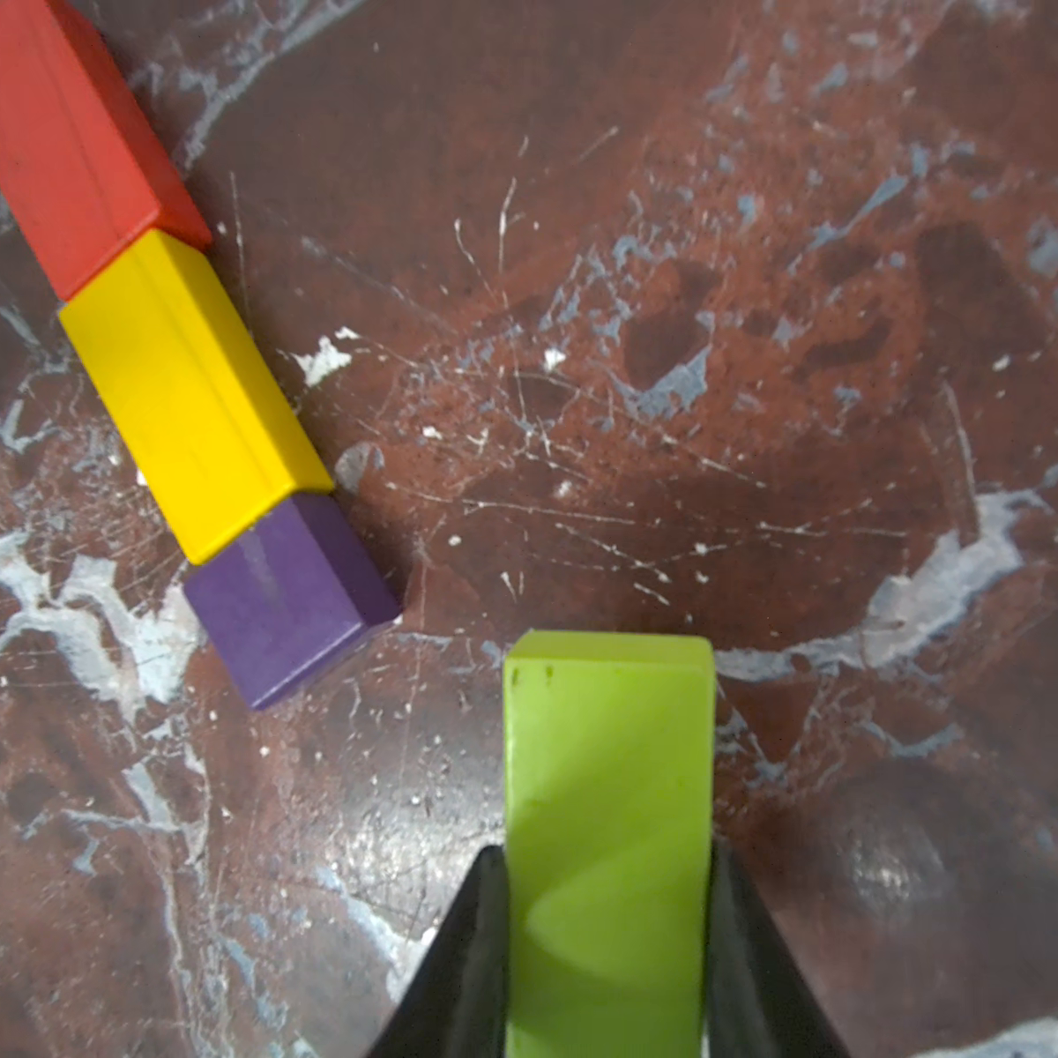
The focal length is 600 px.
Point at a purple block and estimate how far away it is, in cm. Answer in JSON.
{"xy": [288, 600], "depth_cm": 11.7}
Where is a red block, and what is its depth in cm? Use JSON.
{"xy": [68, 146], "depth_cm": 12.3}
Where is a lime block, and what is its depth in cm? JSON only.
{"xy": [609, 778], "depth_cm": 8.5}
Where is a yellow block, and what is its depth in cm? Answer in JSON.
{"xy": [187, 393], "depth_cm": 12.0}
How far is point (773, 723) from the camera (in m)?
0.117
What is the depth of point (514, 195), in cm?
12.3
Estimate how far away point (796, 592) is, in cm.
11.6
